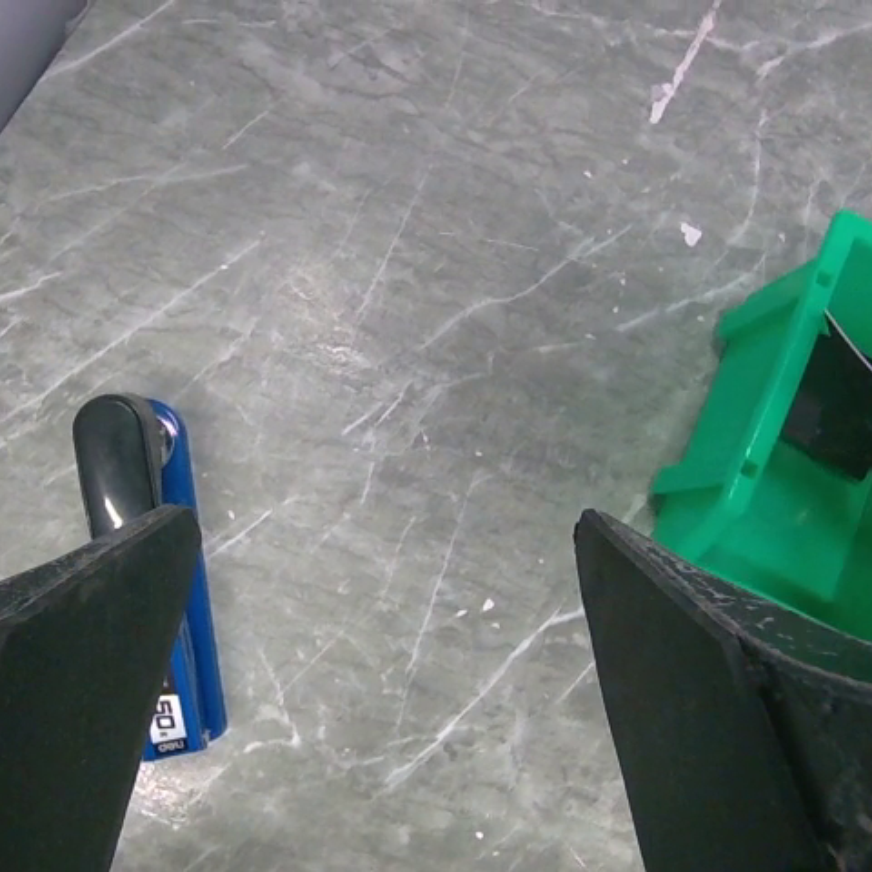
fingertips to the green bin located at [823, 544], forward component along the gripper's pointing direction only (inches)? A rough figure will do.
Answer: 4 in
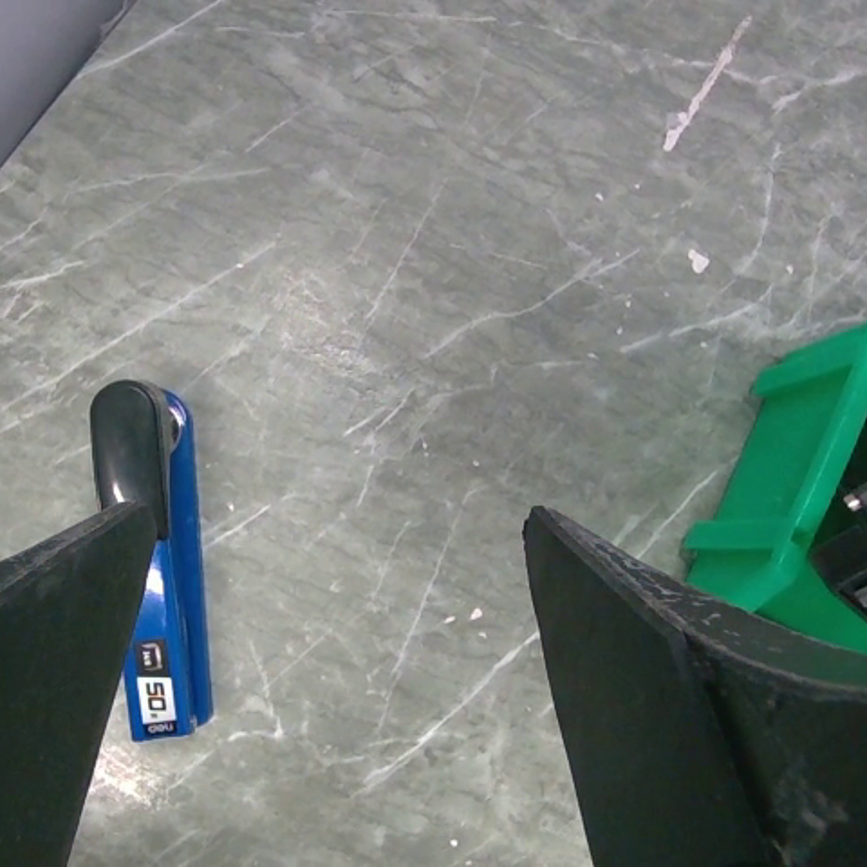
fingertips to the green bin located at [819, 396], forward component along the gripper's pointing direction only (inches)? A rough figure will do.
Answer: 5 in
